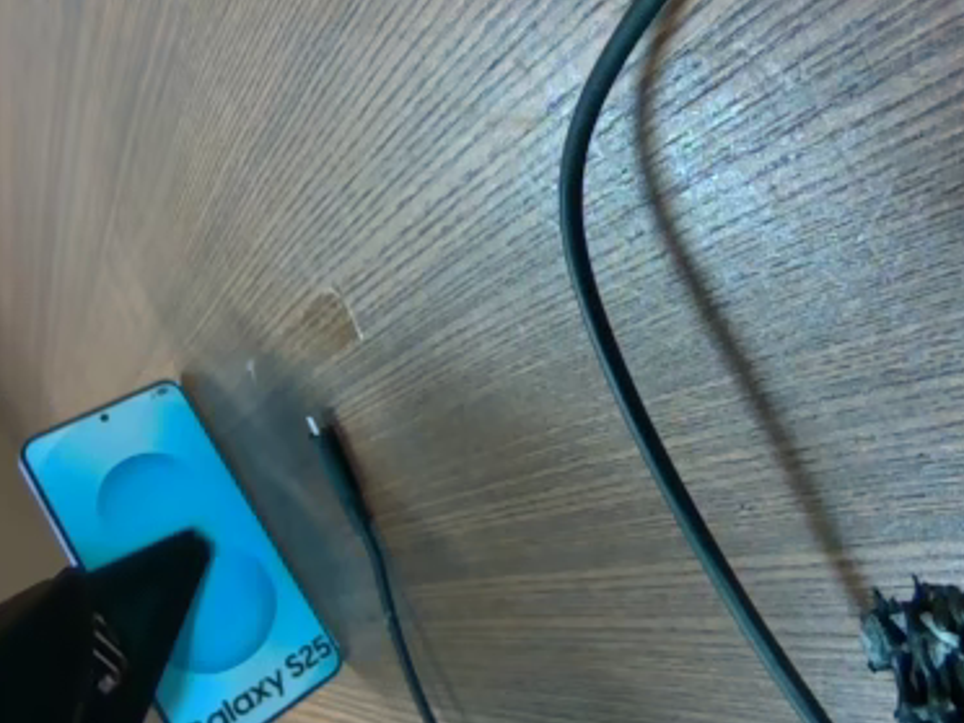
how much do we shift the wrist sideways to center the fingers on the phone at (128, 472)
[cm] 15.0 to the left
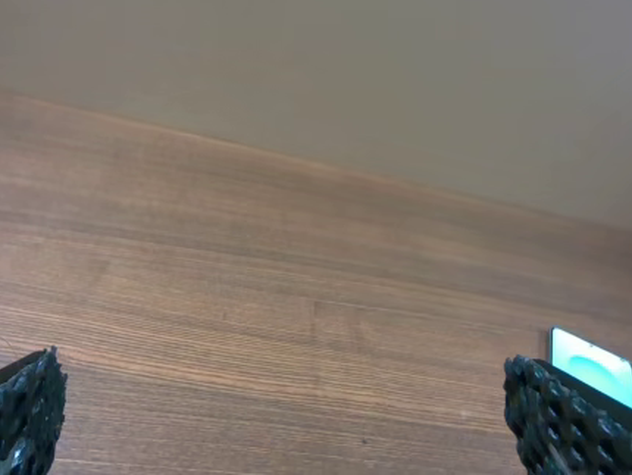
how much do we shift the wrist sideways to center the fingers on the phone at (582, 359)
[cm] 24.4 to the right
